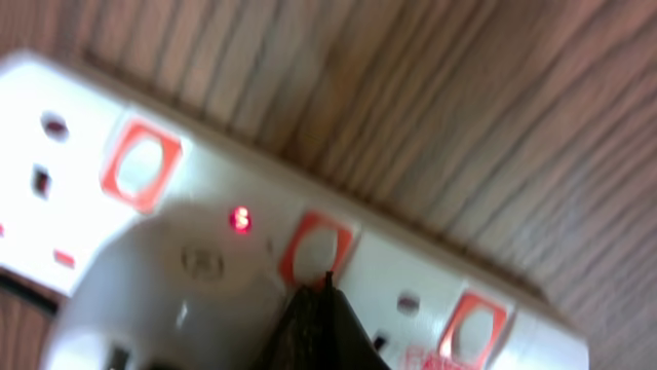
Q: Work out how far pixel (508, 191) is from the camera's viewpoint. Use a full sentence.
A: Pixel (508, 191) appears at a camera distance of 4.3 inches.
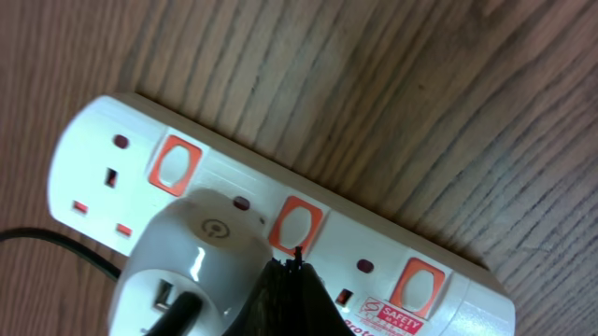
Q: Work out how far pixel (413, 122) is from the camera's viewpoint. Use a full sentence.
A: Pixel (413, 122) appears at a camera distance of 4.9 inches.
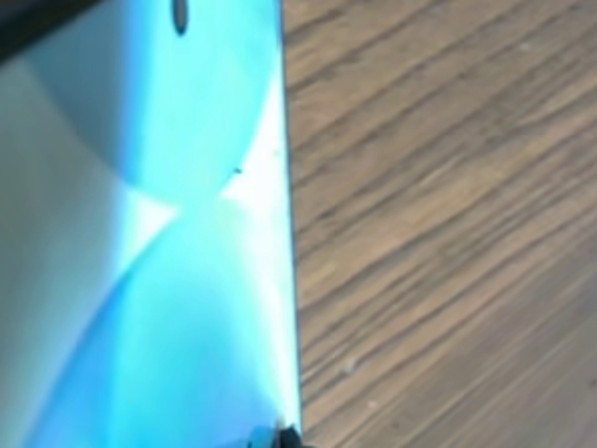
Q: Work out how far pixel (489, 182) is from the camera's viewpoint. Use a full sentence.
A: Pixel (489, 182) appears at a camera distance of 5.7 inches.
